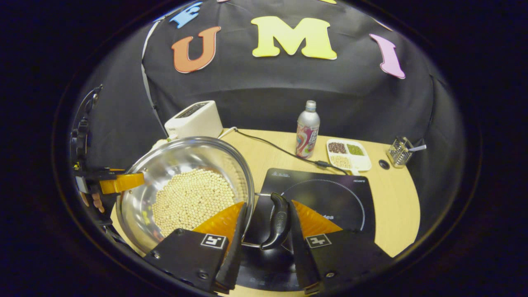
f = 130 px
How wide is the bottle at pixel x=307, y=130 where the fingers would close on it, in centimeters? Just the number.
6.5

